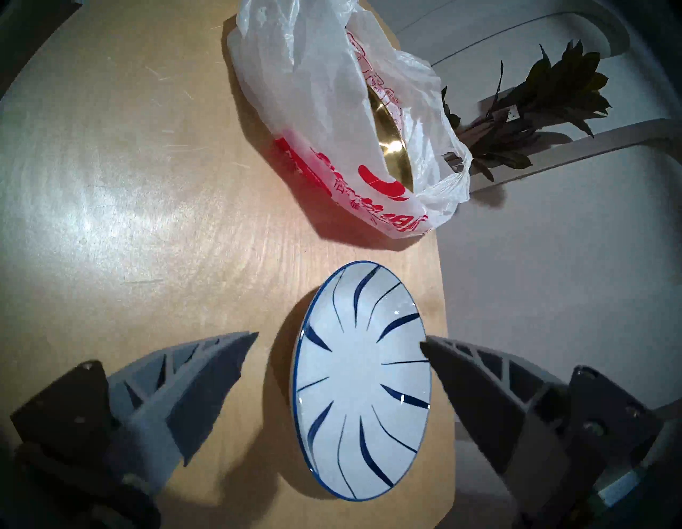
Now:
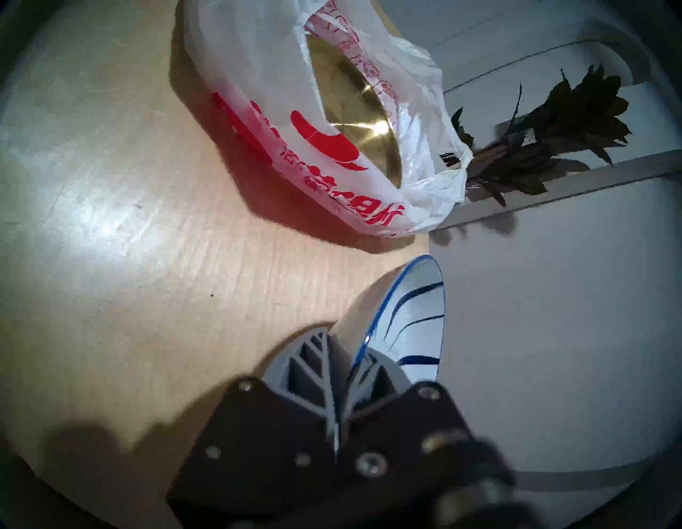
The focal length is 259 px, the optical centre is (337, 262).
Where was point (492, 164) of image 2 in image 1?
[478, 142]
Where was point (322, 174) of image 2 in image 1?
[373, 203]
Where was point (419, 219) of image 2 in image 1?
[435, 220]
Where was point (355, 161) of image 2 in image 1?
[402, 195]
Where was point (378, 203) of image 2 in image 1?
[412, 218]
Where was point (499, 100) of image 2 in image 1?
[480, 75]
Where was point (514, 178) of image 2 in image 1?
[499, 153]
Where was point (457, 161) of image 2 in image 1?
[457, 160]
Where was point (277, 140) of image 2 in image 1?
[341, 182]
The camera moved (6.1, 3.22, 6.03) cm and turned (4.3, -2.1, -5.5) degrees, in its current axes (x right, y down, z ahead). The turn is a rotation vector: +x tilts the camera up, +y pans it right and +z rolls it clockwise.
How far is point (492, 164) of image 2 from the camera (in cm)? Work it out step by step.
In image 1: (478, 142)
Lens distortion: too large to triangulate
Depth ≈ 126.4 cm
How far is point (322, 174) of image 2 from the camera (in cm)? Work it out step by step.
In image 1: (373, 203)
Lens distortion: small
With the camera's turn undone = (373, 203) rotated by (-4.3, 2.1, 5.5) degrees = (387, 227)
Disparity in x = 387 - 322 = 65 px
Pixels from centre = 387 - 337 = 50 px
Depth = (focal length × move right - pixels from centre × move ahead) / disparity = (259 × 6.1 - 50 × 6.03) / 65 = (1579.9 - 301.5) / 65 = 1278.4 / 65 = 19.7 cm
